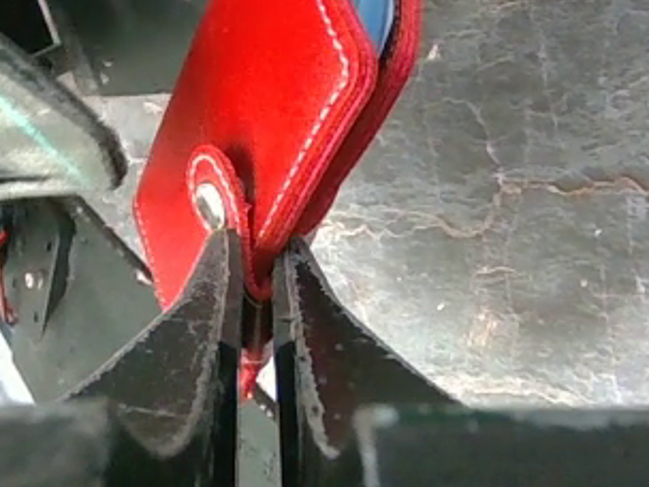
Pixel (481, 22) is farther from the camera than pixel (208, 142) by 5.2cm.
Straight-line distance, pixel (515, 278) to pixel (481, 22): 6.4cm.
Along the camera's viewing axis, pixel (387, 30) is 11.6cm out.
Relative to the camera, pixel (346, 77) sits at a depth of 11.2cm.
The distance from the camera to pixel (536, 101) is 19.6cm.
